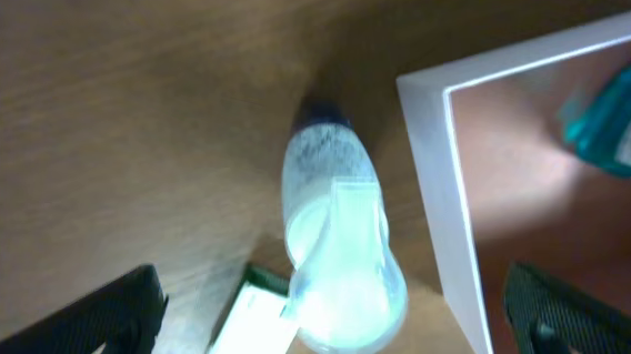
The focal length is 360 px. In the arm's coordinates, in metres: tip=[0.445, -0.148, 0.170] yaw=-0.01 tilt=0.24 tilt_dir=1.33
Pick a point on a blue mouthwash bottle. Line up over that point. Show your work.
Blue mouthwash bottle: at (629, 137)
Spot straight below the gripper: (323, 147)
Error right in the picture ≈ 0.192 m
Error up in the picture ≈ 0.016 m
Picture right, in the arm's axes = (cos(yaw), sin(yaw)) = (cos(-0.01), sin(-0.01)) = (1.000, -0.010)
Picture up, in the arm's axes = (-sin(yaw), cos(yaw)) = (0.010, 1.000)
Move = error right × picture right + error up × picture up = 0.192 × (1.000, -0.010) + 0.016 × (0.010, 1.000) = (0.192, 0.014) m
New position = tip + move = (0.445, -0.148) + (0.192, 0.014) = (0.637, -0.134) m
Length of the move = √(0.192² + 0.014²) = 0.193 m
Lined up before the move (within 0.02 m)? 0.193 ≥ 0.02, so no
